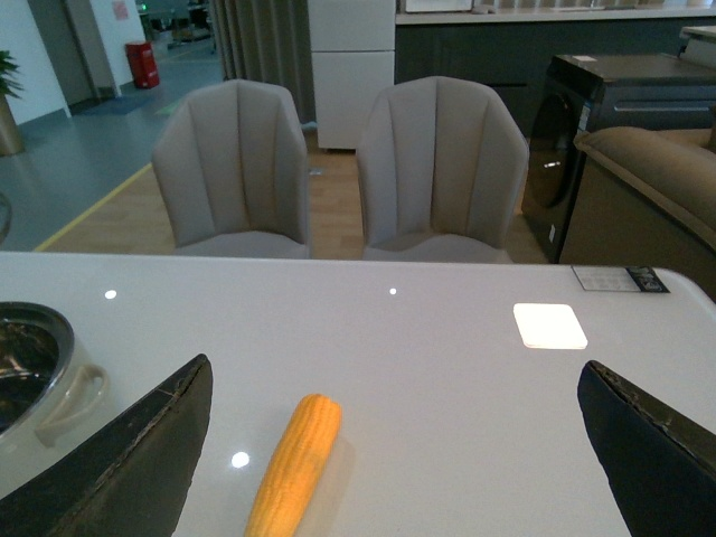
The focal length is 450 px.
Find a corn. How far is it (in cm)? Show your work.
Location: (297, 464)
Endpoints: (271, 460), (318, 481)
Span in the image = √((318 − 271)² + (481 − 460)²) = 51 px
Physical span ≈ 4.8 cm
Distance = focal length × physical span / span in the image = 450 × 4.8 / 51 = 42.4 cm
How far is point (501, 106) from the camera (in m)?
1.12
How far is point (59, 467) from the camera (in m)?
0.07
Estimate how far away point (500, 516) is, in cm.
41.8
